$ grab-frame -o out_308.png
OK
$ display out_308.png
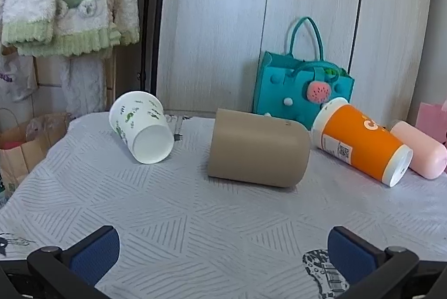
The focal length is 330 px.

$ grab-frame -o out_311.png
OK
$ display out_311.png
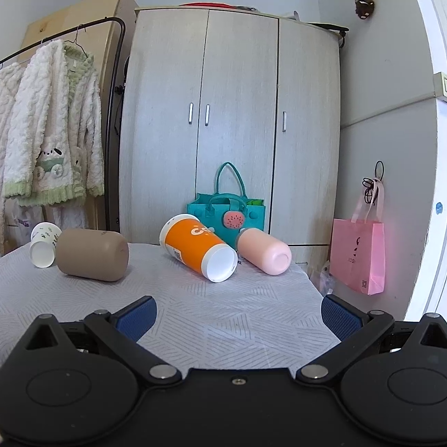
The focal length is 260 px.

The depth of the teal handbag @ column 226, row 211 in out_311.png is 95 cm.
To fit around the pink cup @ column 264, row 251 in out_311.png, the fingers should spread 6 cm.
